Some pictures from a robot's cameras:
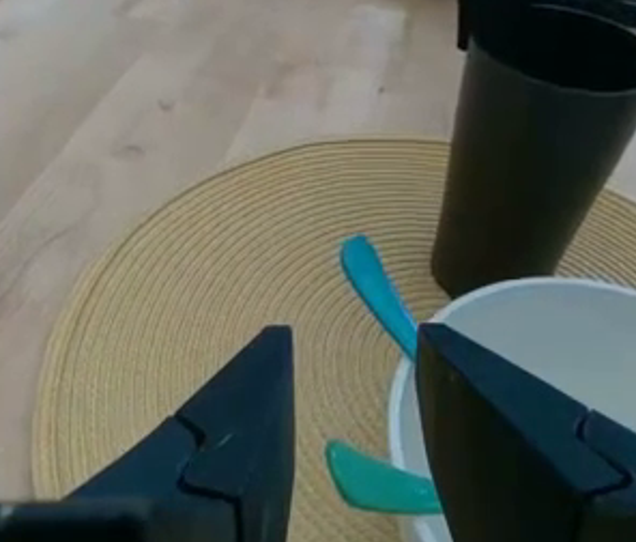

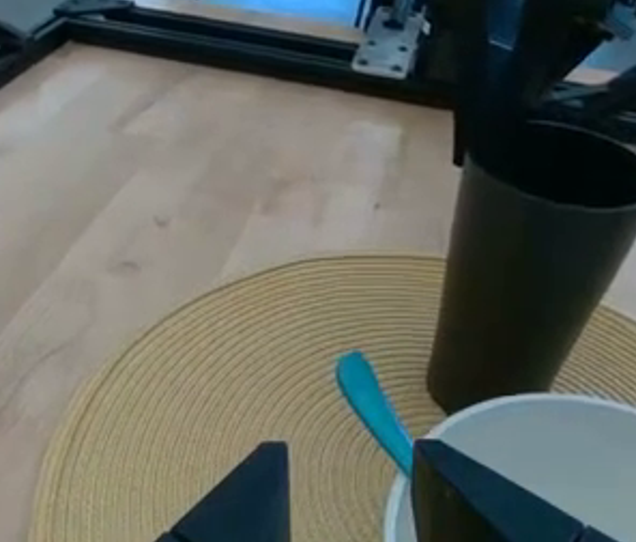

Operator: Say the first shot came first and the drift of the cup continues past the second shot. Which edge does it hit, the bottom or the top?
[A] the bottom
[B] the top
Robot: A
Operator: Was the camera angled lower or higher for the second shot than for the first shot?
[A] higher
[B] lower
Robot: A
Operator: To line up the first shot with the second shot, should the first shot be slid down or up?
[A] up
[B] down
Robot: B
